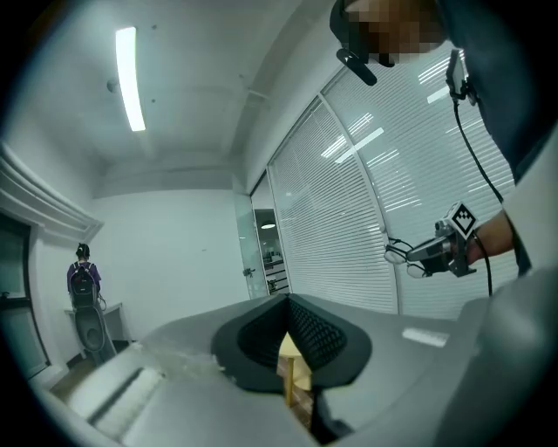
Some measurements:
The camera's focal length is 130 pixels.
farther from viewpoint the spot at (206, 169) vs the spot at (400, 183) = The spot at (206, 169).
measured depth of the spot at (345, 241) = 0.90 metres.
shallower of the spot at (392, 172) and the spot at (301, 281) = The spot at (392, 172).
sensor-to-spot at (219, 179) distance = 2.41 metres.
